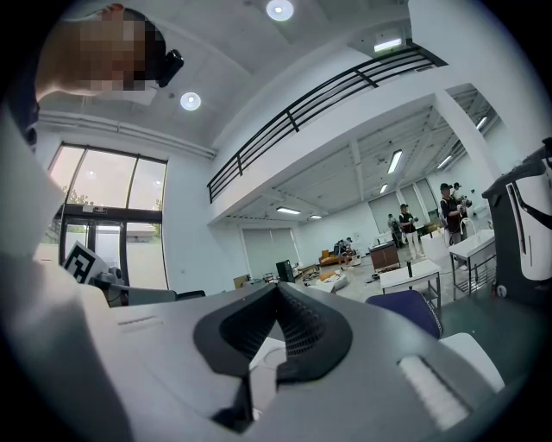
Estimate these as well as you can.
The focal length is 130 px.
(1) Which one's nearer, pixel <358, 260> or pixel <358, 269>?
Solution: Pixel <358, 269>
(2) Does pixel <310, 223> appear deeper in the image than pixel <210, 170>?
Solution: Yes
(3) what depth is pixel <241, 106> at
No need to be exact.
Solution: 2.8 metres
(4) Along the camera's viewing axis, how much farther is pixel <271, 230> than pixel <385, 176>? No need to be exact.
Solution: 2.0 metres
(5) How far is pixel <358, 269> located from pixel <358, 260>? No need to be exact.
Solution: 0.8 metres
